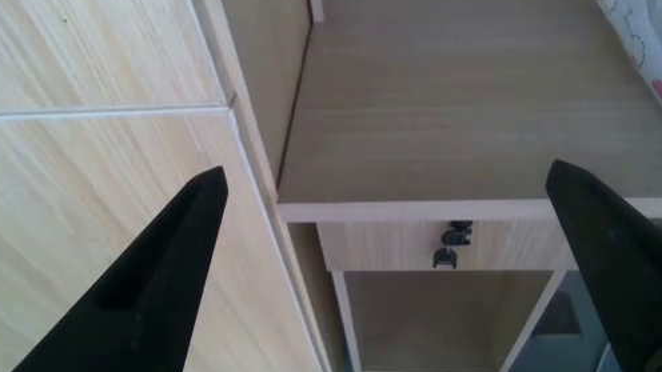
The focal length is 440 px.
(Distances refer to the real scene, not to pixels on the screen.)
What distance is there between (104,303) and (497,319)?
0.822m

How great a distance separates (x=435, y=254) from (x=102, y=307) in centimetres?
37.9

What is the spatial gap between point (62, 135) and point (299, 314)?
34.0 centimetres

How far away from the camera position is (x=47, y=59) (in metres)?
0.294

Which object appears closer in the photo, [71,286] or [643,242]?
[643,242]

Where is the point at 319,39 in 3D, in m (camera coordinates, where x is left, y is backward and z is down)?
(0.014, -0.555, -0.184)

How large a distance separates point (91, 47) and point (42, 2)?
3.4 centimetres

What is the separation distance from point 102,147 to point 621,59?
1.752ft

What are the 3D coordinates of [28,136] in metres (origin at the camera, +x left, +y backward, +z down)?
(0.237, -0.348, -0.039)

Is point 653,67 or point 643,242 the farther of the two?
point 653,67

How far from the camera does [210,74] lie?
0.293 meters

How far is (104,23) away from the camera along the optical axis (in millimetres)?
271

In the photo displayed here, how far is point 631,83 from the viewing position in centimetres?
45.1

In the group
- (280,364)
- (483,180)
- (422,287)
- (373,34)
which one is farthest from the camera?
(422,287)

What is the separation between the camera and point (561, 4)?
56.0 centimetres

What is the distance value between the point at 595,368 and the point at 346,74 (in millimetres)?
835

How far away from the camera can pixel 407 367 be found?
82.5 centimetres

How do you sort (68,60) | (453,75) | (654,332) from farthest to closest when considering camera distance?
1. (453,75)
2. (68,60)
3. (654,332)

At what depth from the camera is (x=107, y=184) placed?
0.387m

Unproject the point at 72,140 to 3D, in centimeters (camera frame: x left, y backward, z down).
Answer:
(20.3, -34.8, -3.5)

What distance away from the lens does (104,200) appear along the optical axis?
40.4 cm

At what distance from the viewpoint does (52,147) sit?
35.5 cm
